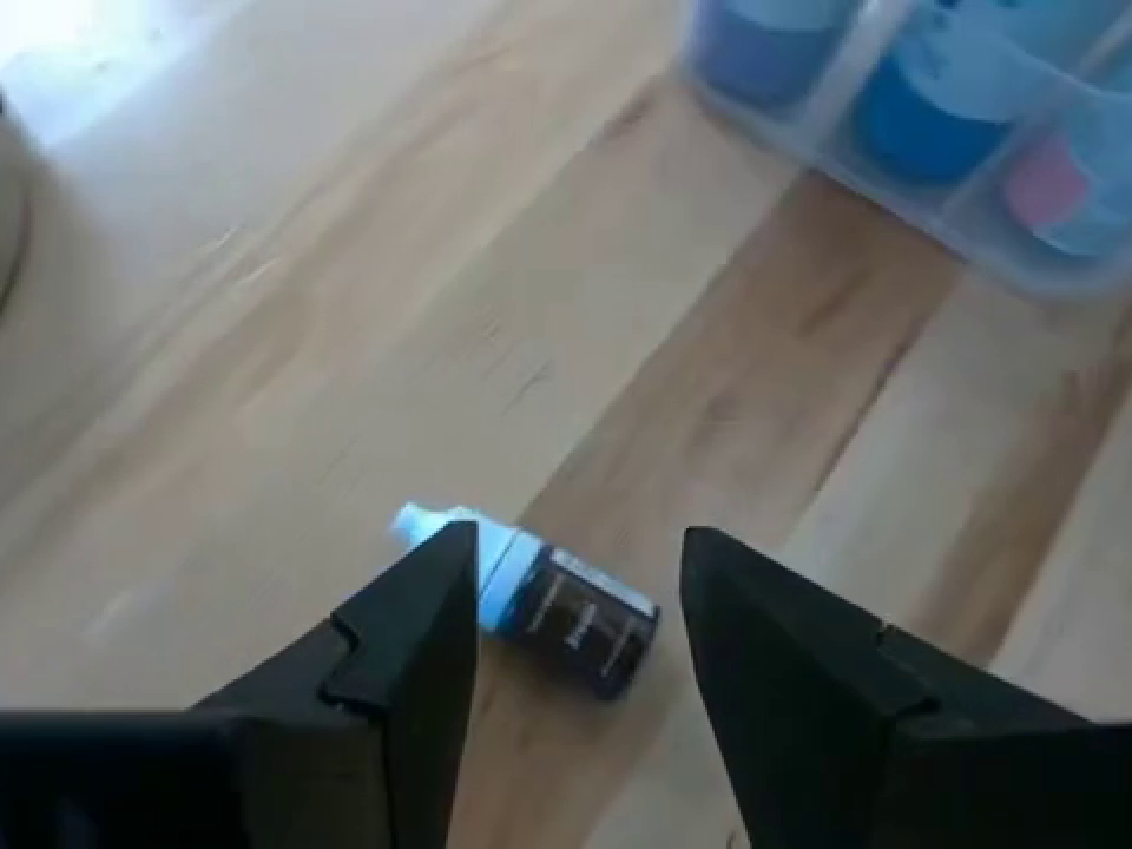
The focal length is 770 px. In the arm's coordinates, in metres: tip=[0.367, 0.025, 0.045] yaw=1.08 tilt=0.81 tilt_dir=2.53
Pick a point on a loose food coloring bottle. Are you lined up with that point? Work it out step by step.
Loose food coloring bottle: at (543, 604)
Where the gripper would land if lowered straight down: (568, 603)
Error right in the image ≈ -0.004 m
Error up in the image ≈ 0.000 m
Image right, in the arm's axes = (cos(yaw), sin(yaw)) = (cos(1.08), sin(1.08)) = (0.471, 0.882)
Image up, in the arm's axes = (-sin(yaw), cos(yaw)) = (-0.882, 0.471)
Move = error right · image right + error up · image up = -0.004 · (0.471, 0.882) + 0.000 · (-0.882, 0.471) = (-0.002, -0.004) m
Target = tip + move = (0.367, 0.025) + (-0.002, -0.004) = (0.365, 0.021) m
Length of the move = √((-0.002)² + (-0.004)²) = 0.004 m
Lined up (within 0.02 m)? 0.004 < 0.02, so yes
